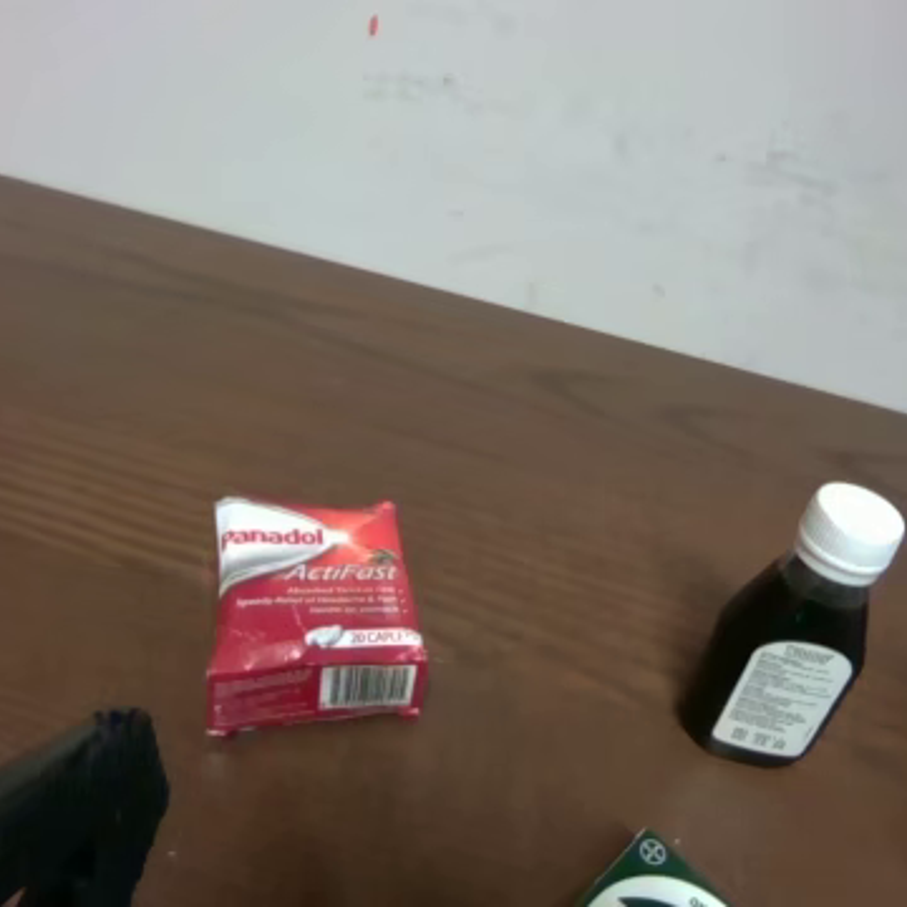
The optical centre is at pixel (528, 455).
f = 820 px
Q1. Give the vector from the gripper fingertips to the bottle in centimeters, in the camera frame with x right, y down, z forward.
A1. (8.7, 3.5, 18.1)

